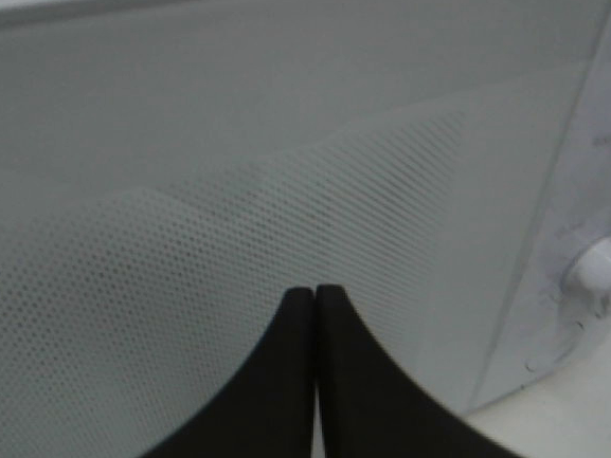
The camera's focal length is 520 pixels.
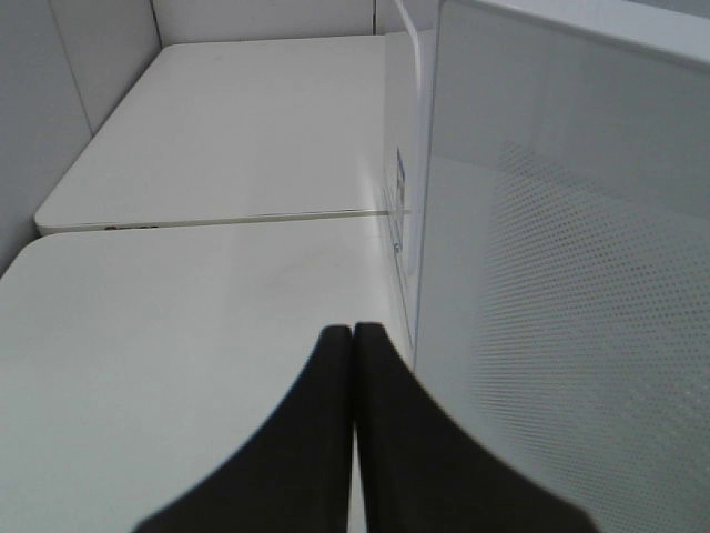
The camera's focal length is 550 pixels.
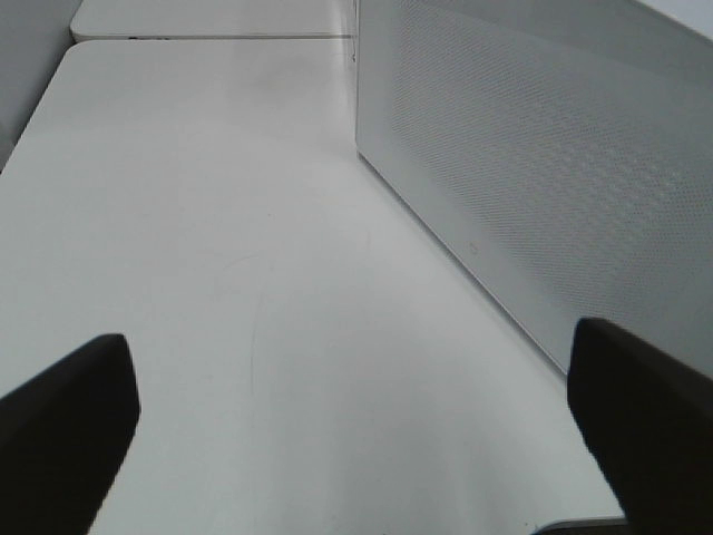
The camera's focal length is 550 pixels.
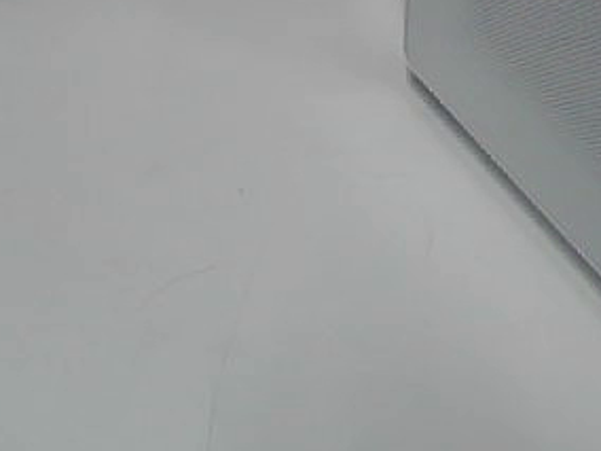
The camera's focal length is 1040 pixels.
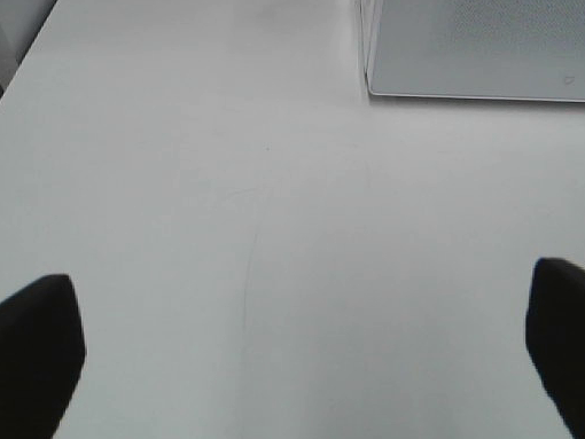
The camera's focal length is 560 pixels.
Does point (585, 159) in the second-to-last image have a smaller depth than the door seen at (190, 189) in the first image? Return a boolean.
false
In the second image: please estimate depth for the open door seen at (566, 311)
193 mm
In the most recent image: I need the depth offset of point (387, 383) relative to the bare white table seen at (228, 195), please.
-99 mm
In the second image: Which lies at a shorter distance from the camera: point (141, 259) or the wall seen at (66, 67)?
point (141, 259)
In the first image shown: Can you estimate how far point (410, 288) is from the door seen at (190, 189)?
97 mm
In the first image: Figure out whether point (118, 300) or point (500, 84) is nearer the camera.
point (118, 300)
